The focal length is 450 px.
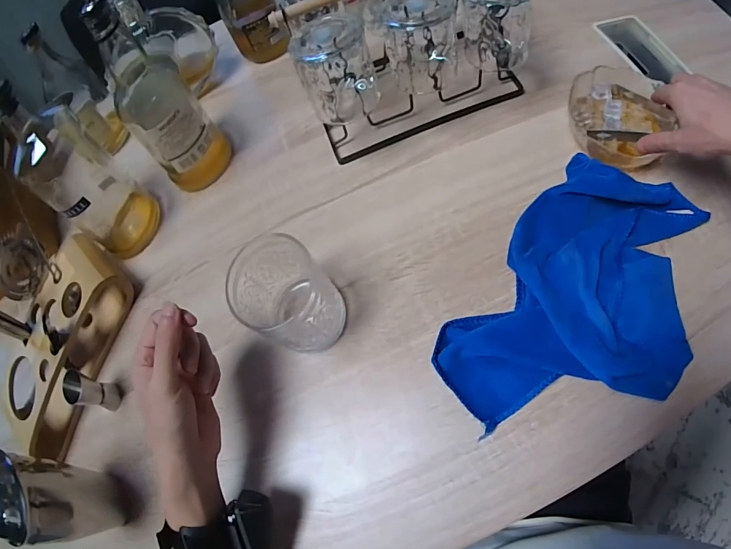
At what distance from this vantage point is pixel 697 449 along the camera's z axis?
0.91m

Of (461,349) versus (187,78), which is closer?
(461,349)

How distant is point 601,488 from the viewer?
0.44 metres

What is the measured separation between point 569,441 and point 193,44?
648 millimetres

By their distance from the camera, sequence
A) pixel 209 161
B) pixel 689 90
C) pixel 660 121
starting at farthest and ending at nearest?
pixel 209 161, pixel 660 121, pixel 689 90

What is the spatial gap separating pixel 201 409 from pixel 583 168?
0.41 m

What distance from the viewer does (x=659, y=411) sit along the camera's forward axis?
12.69 inches

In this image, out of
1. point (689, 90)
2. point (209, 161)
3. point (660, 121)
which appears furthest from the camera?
point (209, 161)

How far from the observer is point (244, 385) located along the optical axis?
42.8 cm

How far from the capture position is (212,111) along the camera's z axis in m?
0.58

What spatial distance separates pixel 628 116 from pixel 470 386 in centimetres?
33.9

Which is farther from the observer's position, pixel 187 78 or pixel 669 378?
pixel 187 78

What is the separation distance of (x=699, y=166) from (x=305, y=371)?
47.3cm

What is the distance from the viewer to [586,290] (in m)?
0.34

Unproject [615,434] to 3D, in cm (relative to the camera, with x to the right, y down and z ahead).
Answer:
(20.6, 14.4, 32.9)

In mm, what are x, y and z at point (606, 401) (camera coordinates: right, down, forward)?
(202, 115, 340)

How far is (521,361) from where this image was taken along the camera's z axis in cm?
36.2

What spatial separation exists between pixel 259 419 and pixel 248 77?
447 mm

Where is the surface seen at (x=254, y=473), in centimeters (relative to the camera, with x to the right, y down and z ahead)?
(-11.8, 18.7, 39.9)

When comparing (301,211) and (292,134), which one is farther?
(292,134)

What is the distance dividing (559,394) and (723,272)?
0.713ft

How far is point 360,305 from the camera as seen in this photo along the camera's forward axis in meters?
0.43

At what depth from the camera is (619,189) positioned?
0.36 metres
